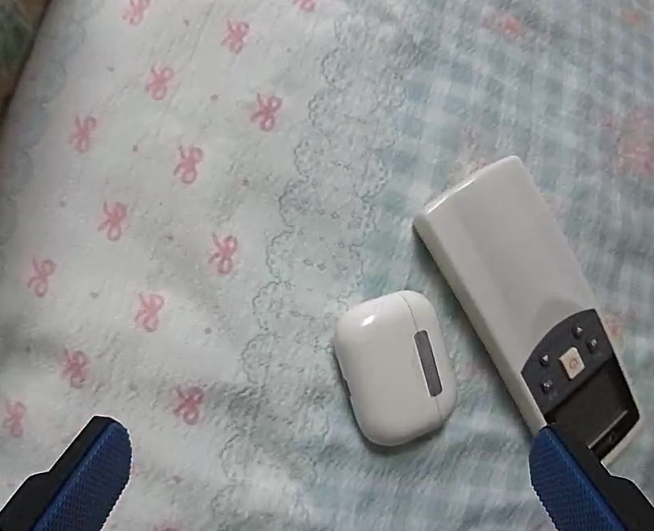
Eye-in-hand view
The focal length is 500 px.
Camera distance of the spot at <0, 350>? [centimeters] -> 17.4cm
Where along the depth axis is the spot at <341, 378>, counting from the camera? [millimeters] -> 199mm
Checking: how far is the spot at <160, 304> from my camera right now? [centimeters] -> 19.0cm
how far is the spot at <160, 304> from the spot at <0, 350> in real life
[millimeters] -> 74mm
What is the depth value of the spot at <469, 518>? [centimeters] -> 20.0cm
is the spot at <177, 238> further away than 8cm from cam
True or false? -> True
